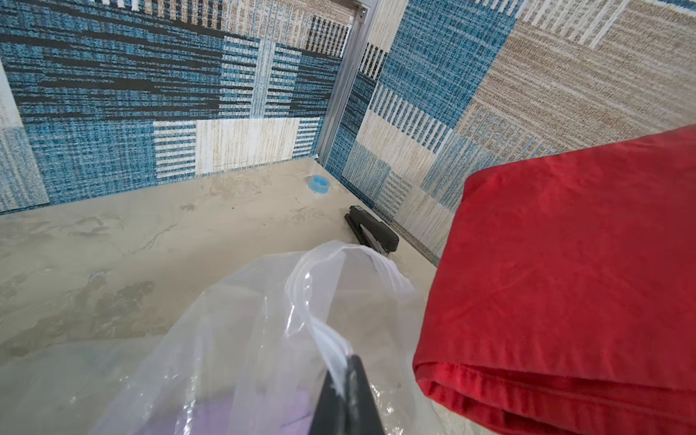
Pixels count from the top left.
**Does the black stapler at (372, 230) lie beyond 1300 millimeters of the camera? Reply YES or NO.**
NO

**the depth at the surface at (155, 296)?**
347 millimeters

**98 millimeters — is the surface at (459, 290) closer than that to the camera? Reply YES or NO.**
NO

